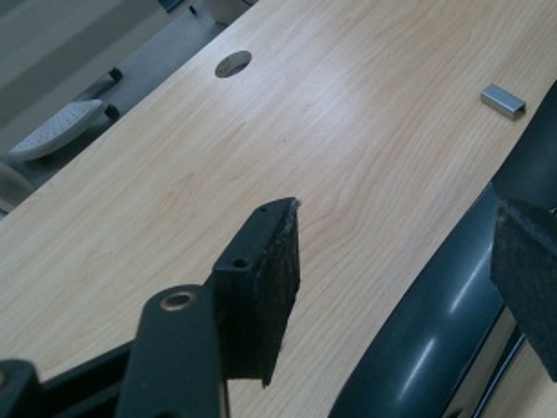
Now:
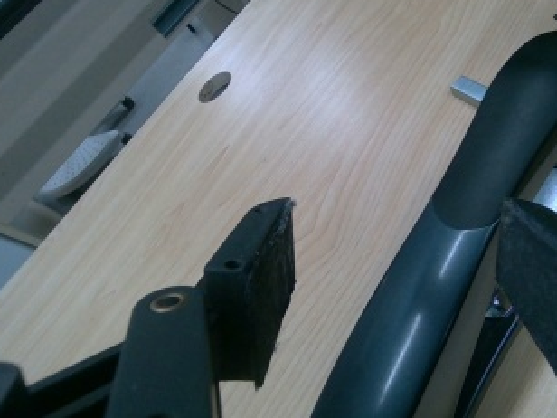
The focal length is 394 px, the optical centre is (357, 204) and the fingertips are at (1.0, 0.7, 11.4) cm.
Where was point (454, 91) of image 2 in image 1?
[484, 97]
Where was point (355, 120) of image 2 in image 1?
[381, 113]
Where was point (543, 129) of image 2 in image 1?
out of view
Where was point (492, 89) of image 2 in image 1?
[553, 90]
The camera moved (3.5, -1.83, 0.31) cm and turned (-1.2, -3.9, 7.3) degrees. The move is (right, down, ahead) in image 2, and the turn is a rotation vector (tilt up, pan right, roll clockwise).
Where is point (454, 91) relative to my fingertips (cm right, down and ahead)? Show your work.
Same point in image 1: (484, 97)
Lens distortion: small
With the camera's turn undone = (484, 97) rotated by (1.2, 3.9, -7.3) degrees = (499, 68)
Parallax in x = 499 - 454 = 45 px
Pixels from centre = 499 - 357 = 142 px
Depth = (focal length * move right - pixels from centre * move ahead) / parallax = (394 * 3.5 - 142 * 0.31) / 45 = (1379 - 44.02) / 45 = 1334.98 / 45 = 29.7 cm
Right of the camera = (x - centre x) * depth / focal length = (454 - 357) * 29.7 / 394 = 7.3 cm
Down from the camera = (y - centre y) * depth / focal length = (91 - 204) * 29.7 / 394 = -8.5 cm
Offset = (right, down, depth) - fingertips = (7.3, -8.5, 29.7) - (1.0, 0.7, 11.4) = (6.3, -9.2, 18.3) cm
Between the fingers? no
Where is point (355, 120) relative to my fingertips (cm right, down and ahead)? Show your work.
Same point in image 1: (381, 113)
Lens distortion: small
With the camera's turn undone = (381, 113) rotated by (1.2, 3.9, -7.3) degrees = (396, 100)
Parallax in x = 396 - 355 = 41 px
Pixels from centre = 396 - 357 = 39 px
Depth = (focal length * move right - pixels from centre * move ahead) / parallax = (394 * 3.5 - 39 * 0.31) / 41 = (1379 - 12.09) / 41 = 1366.91 / 41 = 33.3 cm
Right of the camera = (x - centre x) * depth / focal length = (355 - 357) * 33.3 / 394 = -0.2 cm
Down from the camera = (y - centre y) * depth / focal length = (120 - 204) * 33.3 / 394 = -7.1 cm
Offset = (right, down, depth) - fingertips = (-0.2, -7.1, 33.3) - (1.0, 0.7, 11.4) = (-1.2, -7.8, 21.9) cm
Between the fingers? no
